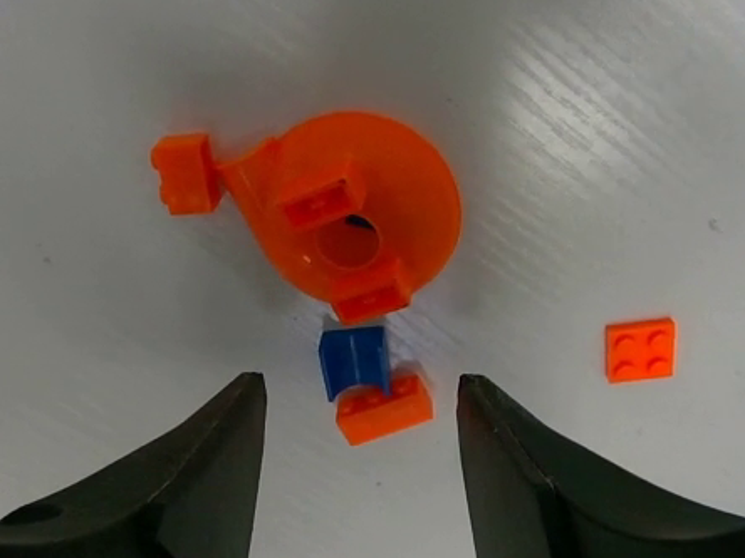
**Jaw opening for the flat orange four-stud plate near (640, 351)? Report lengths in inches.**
Approx. 0.7 inches

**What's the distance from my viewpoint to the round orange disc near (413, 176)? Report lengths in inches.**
Approx. 5.4 inches

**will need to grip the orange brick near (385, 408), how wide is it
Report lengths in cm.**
Approx. 1.2 centimetres

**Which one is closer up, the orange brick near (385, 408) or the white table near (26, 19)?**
The white table

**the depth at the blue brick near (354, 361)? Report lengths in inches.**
Approx. 6.5 inches

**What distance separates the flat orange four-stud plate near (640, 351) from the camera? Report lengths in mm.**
Approx. 163 millimetres

